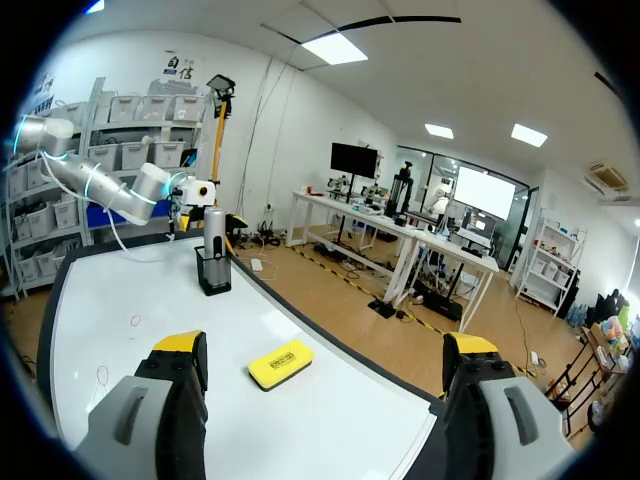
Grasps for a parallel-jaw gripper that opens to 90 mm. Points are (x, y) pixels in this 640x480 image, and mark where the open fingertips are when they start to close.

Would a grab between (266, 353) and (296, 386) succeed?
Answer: Yes

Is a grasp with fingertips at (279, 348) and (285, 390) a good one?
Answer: Yes

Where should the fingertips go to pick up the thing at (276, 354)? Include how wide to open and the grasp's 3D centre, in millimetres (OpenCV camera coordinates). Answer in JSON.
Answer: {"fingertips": [[268, 351], [297, 386]], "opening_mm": 87, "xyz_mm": [-70, 203, 299]}

